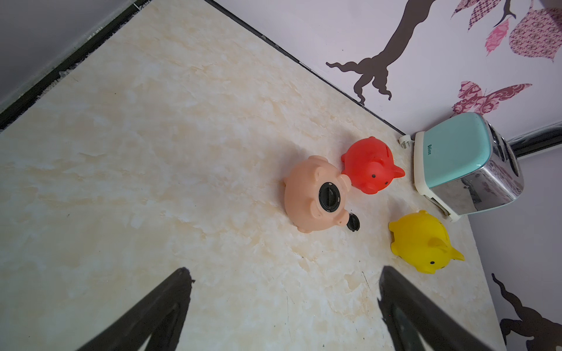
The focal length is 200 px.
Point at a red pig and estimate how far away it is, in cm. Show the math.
Position in the image: (371, 165)
Opposite edges: (354, 143), (383, 188)
Size in the image = √((383 - 354)² + (188 - 143)²) = 54 px
Real size ≈ 11.1 cm
Depth = focal length × real size / size in the image = 200 × 11.1 / 54 = 41.1 cm
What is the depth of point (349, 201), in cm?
45.6
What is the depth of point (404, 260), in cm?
44.8
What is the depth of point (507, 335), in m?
0.60
